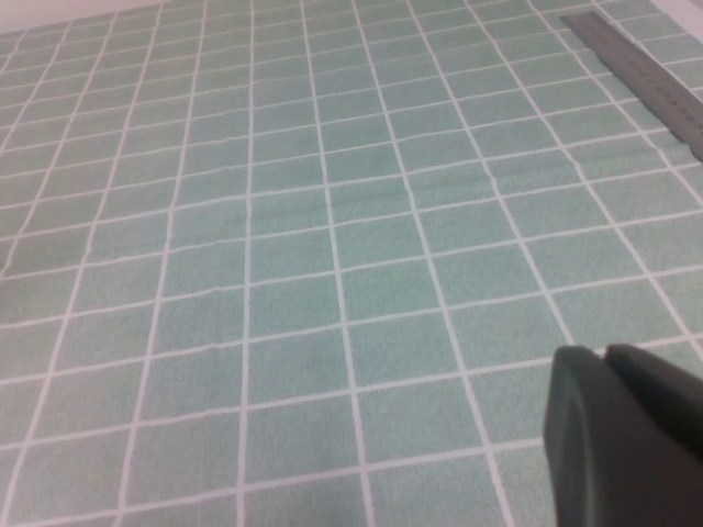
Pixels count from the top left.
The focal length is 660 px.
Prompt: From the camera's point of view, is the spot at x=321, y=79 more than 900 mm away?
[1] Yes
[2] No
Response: 2

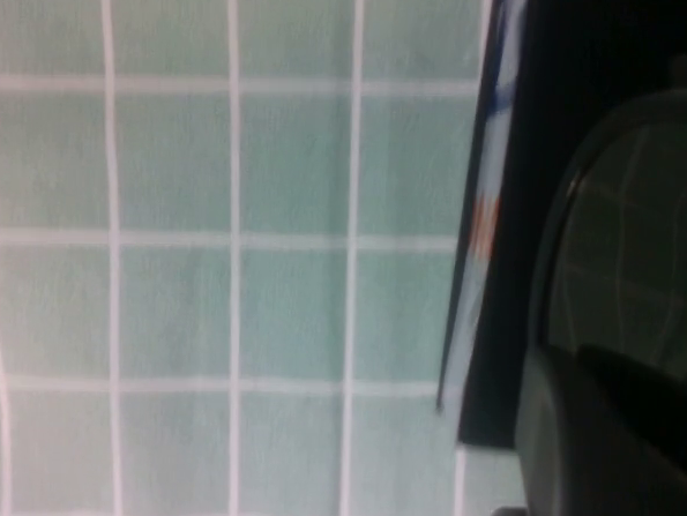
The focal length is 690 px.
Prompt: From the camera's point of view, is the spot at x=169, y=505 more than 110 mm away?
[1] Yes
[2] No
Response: 1

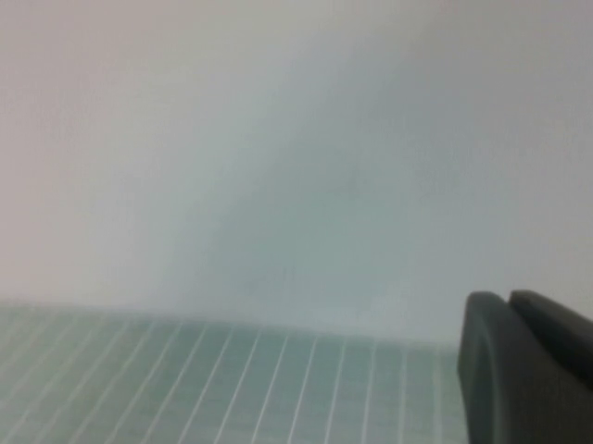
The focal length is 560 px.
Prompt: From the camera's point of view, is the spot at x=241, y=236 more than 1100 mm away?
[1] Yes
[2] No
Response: 2

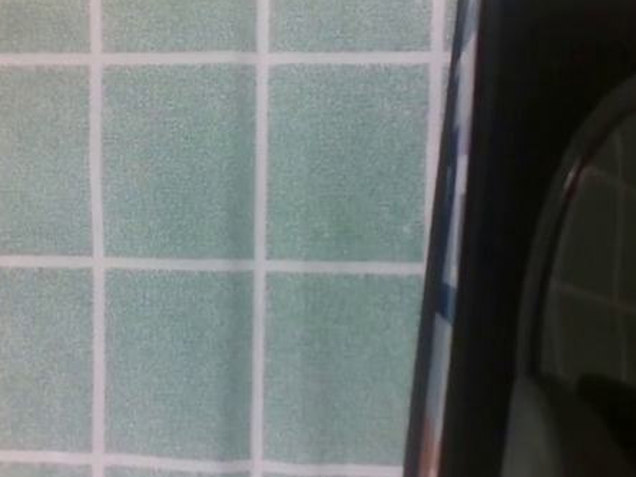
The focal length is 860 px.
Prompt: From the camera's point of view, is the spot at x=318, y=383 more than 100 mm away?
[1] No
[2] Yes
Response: 2

